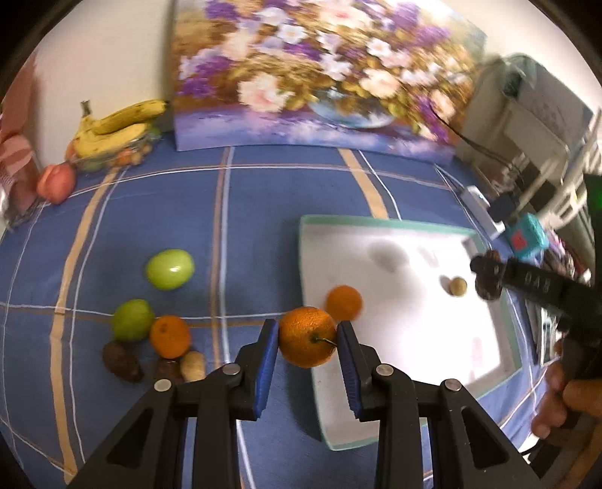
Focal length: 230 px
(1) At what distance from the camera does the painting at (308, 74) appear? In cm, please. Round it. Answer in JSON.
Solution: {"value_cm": 27}
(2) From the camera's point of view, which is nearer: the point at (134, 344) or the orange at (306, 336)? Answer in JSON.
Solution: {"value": "orange at (306, 336)"}
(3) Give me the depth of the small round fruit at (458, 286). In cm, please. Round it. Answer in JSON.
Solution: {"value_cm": 25}
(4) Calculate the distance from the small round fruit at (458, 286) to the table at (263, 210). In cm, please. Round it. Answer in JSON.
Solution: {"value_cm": 27}
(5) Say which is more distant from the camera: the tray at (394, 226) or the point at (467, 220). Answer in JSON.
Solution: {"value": "point at (467, 220)"}
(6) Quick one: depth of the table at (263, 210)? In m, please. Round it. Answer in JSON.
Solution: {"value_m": 0.28}
